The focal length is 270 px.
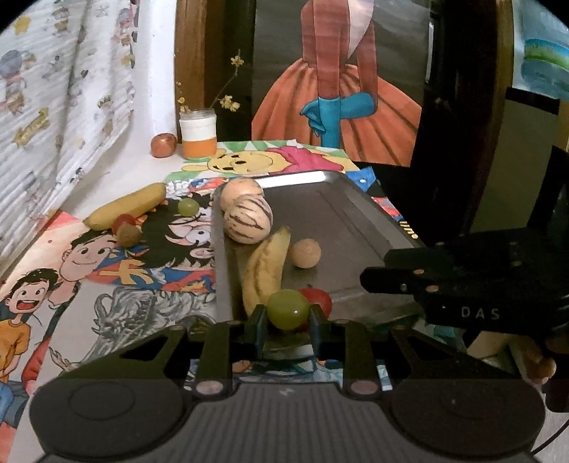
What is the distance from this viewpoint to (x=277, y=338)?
0.17 metres

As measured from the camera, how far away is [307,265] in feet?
0.78

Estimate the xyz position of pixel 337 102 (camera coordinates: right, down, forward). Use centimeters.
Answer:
(16.7, -47.2, 75.8)

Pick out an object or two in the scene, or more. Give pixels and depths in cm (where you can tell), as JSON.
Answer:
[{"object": "cartoon-printed table cover", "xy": [117, 285], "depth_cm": 20.7}, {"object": "round green grape", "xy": [288, 309], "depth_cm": 14.6}, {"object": "grey metal tray", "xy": [356, 228], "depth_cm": 30.5}, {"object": "small tan round fruit", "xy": [304, 253], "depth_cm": 23.5}, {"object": "red cherry tomato", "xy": [318, 299]}, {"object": "yellow banana", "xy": [265, 269], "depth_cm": 20.5}]

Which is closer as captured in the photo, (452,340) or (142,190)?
(452,340)

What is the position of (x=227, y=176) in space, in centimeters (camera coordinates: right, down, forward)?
(-10.7, -12.8, 45.7)

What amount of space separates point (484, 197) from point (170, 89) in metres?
0.95

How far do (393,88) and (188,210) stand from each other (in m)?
0.80

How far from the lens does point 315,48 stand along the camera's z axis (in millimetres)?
651

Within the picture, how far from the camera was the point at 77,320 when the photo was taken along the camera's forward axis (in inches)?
6.47

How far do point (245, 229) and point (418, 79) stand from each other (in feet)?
2.87

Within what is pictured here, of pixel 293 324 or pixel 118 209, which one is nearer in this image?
pixel 293 324

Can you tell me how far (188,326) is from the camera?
18.4 centimetres

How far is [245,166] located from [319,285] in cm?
35.0

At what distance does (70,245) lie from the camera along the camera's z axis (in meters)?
0.26

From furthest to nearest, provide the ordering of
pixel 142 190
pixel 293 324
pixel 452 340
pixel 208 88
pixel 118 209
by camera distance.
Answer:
pixel 208 88 > pixel 142 190 > pixel 118 209 > pixel 452 340 > pixel 293 324

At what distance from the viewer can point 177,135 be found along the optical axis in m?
0.60

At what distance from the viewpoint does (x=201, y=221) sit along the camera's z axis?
1.040 feet
